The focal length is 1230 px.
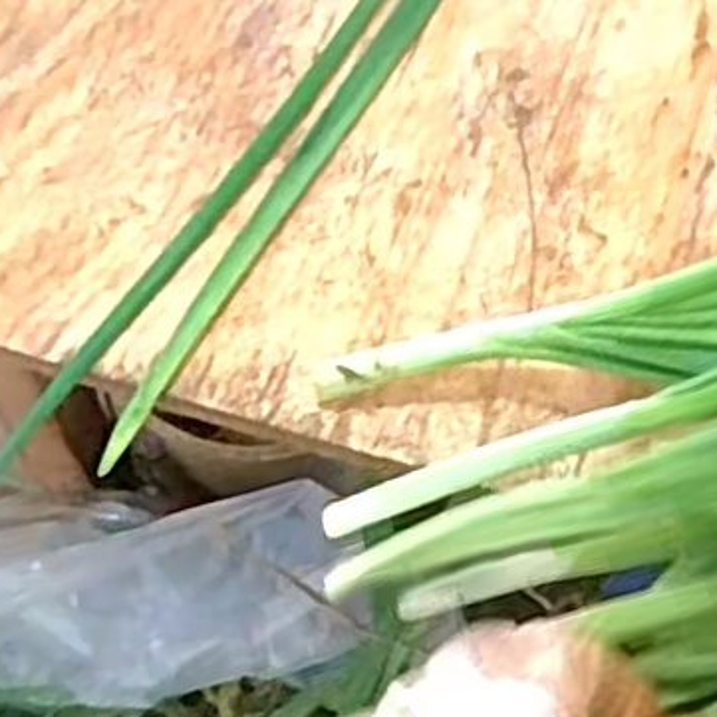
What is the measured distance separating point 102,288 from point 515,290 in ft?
0.33

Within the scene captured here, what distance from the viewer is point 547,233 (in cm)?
30.3

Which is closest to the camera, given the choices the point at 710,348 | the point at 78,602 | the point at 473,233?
the point at 710,348

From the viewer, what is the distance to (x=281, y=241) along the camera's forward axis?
307 millimetres

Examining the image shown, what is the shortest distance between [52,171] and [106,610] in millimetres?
158

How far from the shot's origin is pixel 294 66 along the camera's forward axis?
0.33 metres

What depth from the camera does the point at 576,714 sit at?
8.62 inches

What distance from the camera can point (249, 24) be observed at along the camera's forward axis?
1.103 ft

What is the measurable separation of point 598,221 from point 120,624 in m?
0.21

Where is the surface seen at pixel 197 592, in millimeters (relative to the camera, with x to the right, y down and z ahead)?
(-53, 77, 413)

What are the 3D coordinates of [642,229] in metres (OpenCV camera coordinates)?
(0.071, -0.032, 0.303)

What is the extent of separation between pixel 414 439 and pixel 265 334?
4.5 cm

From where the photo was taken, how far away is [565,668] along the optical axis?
0.732ft

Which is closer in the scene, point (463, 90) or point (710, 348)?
point (710, 348)

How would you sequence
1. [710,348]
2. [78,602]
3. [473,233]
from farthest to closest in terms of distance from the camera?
[78,602] → [473,233] → [710,348]

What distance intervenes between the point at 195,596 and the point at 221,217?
0.508 ft

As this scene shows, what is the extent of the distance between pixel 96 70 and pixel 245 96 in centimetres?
4.2

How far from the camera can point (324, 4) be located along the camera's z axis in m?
0.34

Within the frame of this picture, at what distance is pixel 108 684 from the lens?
0.42m

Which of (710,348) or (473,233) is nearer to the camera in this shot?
(710,348)

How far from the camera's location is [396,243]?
30.5 cm

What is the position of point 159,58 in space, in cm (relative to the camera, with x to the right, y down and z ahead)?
(-5.4, -8.2, 33.3)
